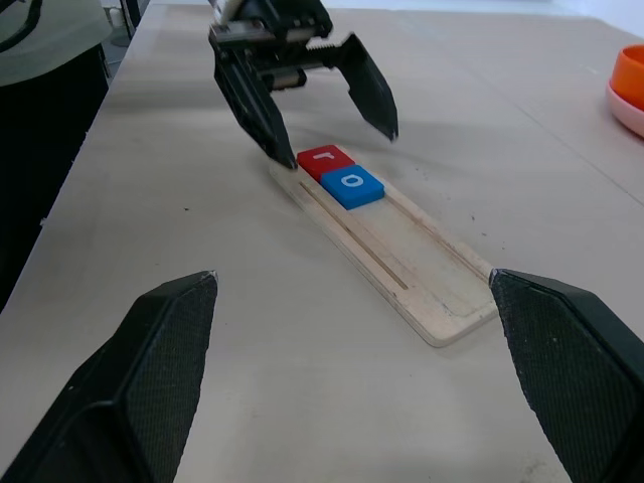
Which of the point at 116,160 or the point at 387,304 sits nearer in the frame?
the point at 387,304

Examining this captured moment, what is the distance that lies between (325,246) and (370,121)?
0.098 metres

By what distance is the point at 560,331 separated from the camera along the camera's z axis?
73mm

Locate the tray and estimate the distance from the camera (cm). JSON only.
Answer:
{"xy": [423, 272], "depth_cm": 20.8}

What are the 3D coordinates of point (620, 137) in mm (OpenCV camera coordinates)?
(267, -91, 345)

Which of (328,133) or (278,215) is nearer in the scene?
(278,215)

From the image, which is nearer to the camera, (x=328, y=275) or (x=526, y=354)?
(x=526, y=354)

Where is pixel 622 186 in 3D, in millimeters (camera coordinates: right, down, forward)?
(221, -40, 284)

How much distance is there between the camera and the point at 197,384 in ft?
0.283

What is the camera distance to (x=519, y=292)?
0.088m

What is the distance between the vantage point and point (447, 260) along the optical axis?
21.6cm

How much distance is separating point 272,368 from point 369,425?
0.044 meters

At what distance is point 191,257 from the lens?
0.208 m

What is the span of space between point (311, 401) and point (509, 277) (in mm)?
94

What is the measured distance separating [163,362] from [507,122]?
0.369m

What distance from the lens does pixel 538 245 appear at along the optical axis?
0.230 m

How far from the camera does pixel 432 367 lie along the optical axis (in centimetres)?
16.7

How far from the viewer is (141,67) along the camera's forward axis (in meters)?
0.417
